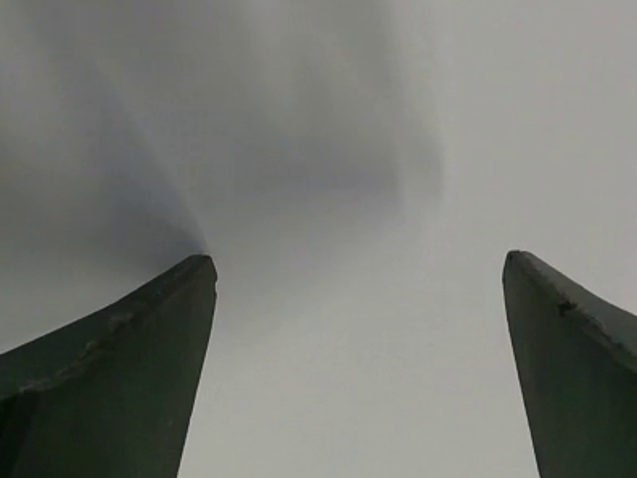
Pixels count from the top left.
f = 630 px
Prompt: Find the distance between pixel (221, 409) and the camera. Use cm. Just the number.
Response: 18.2

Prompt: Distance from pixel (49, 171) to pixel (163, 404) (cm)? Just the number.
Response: 5.3

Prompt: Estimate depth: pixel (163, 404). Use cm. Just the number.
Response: 11.9

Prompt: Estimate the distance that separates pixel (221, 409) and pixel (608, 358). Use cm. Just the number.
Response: 12.0

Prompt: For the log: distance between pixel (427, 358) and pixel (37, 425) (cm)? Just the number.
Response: 15.1

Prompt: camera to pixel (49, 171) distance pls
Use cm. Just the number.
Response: 13.1

